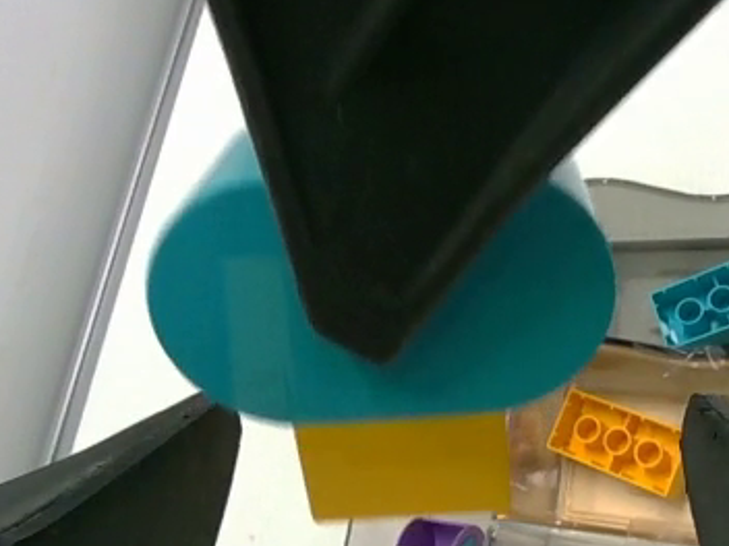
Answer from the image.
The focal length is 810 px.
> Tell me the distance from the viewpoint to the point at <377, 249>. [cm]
9.5
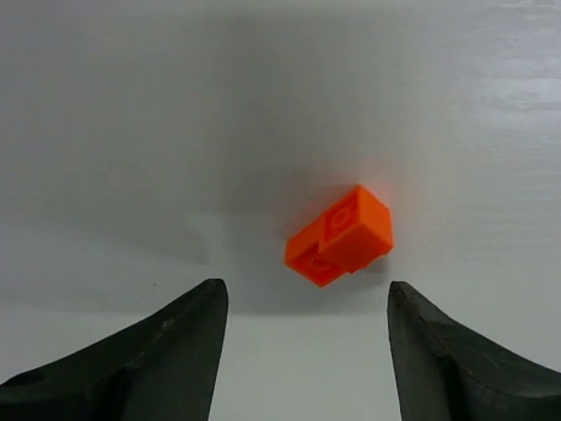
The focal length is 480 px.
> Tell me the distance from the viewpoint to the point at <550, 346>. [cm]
16.8
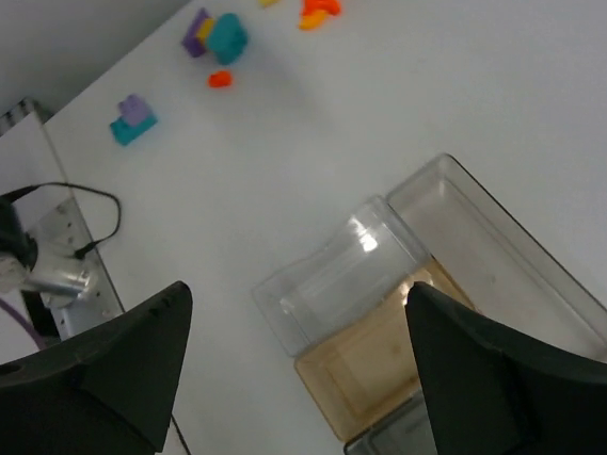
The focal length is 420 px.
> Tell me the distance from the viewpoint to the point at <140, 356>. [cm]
10.1
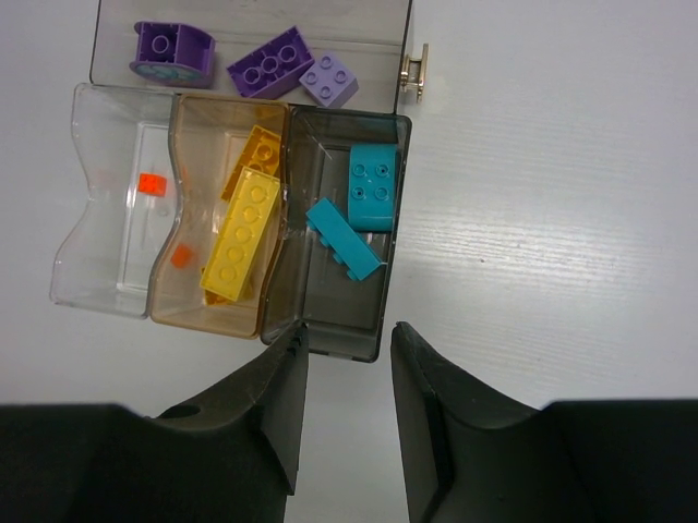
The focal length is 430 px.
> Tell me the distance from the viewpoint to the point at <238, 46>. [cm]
34.9
